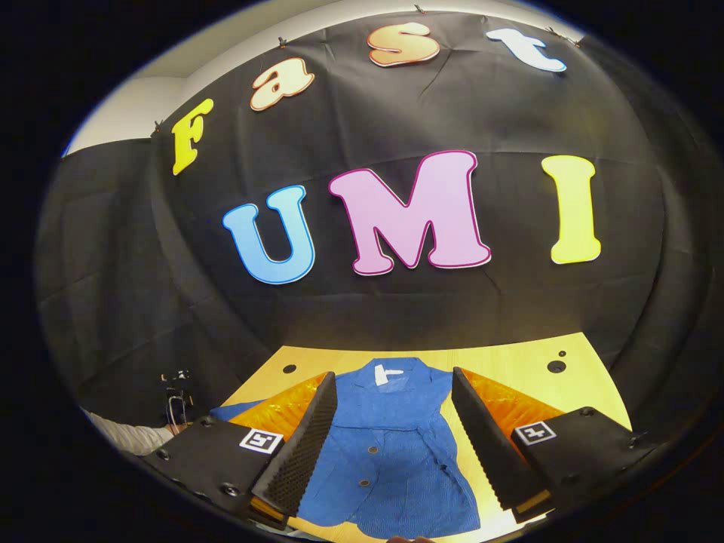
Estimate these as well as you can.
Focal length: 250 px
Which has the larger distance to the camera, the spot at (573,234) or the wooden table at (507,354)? The wooden table at (507,354).
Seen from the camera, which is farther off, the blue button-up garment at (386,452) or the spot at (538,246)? The spot at (538,246).
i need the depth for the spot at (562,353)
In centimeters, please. 48.3 cm.
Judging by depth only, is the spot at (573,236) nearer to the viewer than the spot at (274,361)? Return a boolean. True
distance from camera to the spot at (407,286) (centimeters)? 64.4 cm.
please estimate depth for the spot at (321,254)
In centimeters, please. 68.4 cm.
